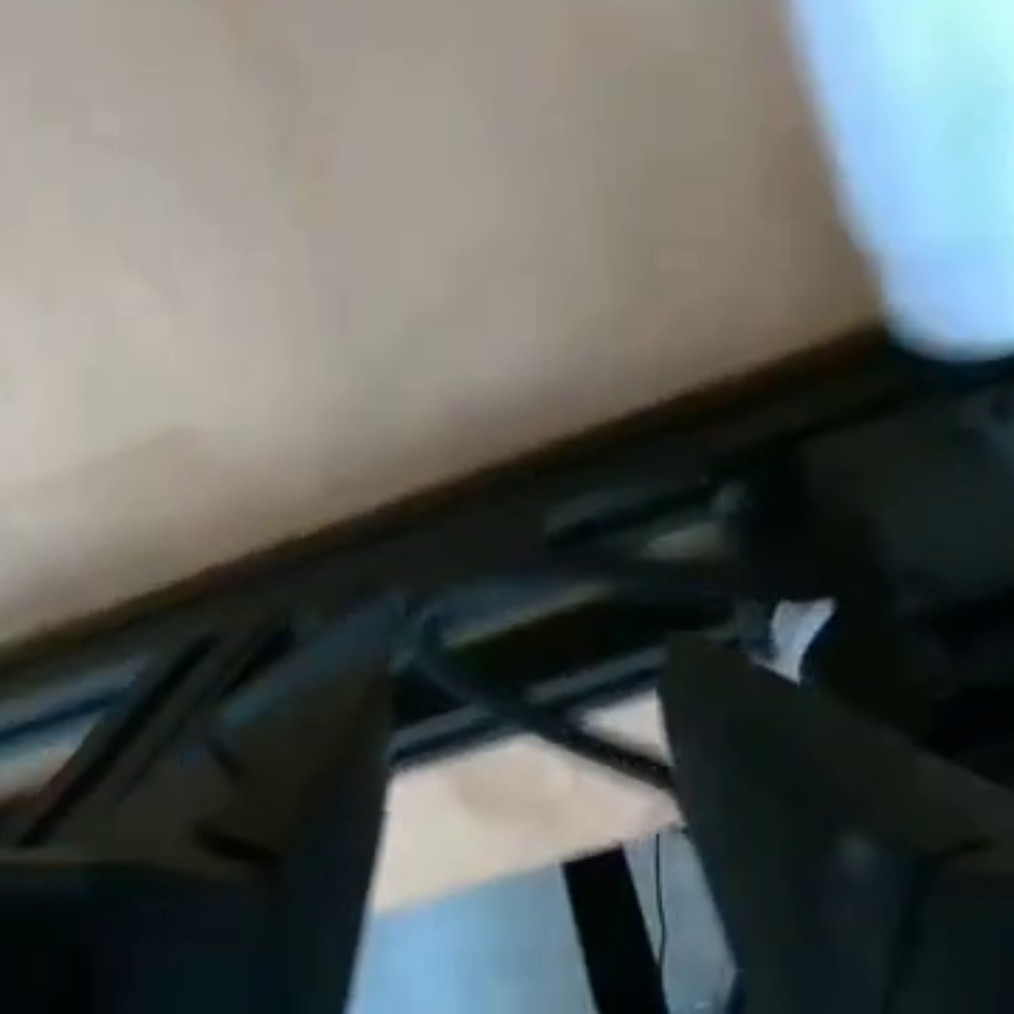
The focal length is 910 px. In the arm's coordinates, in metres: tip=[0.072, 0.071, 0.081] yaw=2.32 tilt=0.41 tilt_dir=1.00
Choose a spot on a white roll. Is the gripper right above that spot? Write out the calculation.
White roll: at (967, 170)
Where the gripper would land: (440, 282)
Gap right in the picture ≈ 0.082 m
Gap up in the picture ≈ 0.029 m
Picture right, in the arm's axes = (cos(yaw), sin(yaw)) = (cos(2.32), sin(2.32)) = (-0.681, 0.732)
Picture up, in the arm's axes = (-sin(yaw), cos(yaw)) = (-0.732, -0.681)
Move = gap right · picture right + gap up · picture up = 0.082 · (-0.681, 0.732) + 0.029 · (-0.732, -0.681) = (-0.077, 0.040) m
Goal = tip + move = (0.072, 0.071) + (-0.077, 0.040) = (-0.005, 0.111) m
Distance to move = √((-0.077)² + 0.040²) = 0.087 m
Lined up (within 0.02 m)? 0.087 ≥ 0.02, so no
